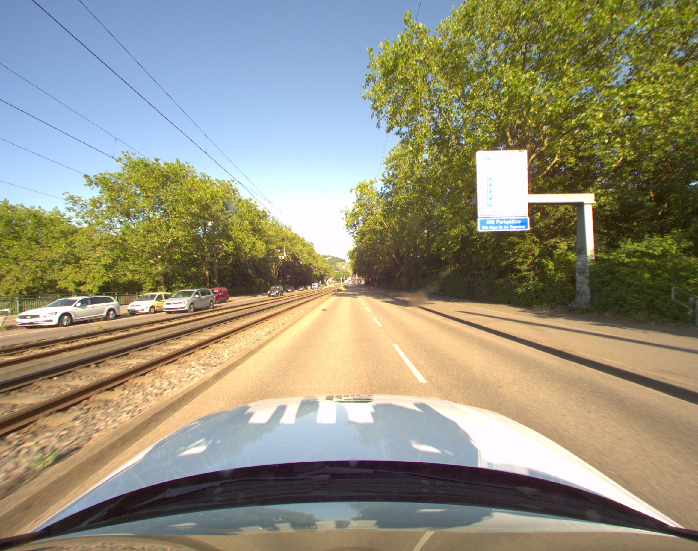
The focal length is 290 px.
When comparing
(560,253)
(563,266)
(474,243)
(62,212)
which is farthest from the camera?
(62,212)

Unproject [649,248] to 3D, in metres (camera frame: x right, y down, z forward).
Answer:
(9.18, -0.81, 9.03)

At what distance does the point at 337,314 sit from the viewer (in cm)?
1441

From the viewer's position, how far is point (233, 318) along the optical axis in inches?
492

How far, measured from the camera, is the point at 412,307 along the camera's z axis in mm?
18799

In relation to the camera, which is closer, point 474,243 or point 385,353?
point 385,353

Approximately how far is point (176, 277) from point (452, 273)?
31.8m

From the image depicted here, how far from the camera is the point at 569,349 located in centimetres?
592

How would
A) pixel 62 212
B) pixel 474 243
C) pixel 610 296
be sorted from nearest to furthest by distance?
pixel 610 296 < pixel 474 243 < pixel 62 212

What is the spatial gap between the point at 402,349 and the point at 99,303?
18.1 metres

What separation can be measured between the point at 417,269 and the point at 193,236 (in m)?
27.3

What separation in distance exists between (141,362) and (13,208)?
61540mm

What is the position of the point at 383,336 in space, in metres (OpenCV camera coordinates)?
(0.97, 1.73, 8.28)

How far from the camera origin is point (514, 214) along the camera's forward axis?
11315mm

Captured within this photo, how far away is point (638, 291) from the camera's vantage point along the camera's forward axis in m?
9.24

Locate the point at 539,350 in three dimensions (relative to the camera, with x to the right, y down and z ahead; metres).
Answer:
(4.28, 1.67, 6.55)

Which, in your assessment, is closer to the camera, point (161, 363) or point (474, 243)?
point (161, 363)

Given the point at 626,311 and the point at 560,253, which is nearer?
the point at 626,311

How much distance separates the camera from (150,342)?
284 inches

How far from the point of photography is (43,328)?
42.8 feet

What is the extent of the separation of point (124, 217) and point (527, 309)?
36.7 meters

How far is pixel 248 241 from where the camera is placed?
129 ft

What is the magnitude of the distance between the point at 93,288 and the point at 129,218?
939cm
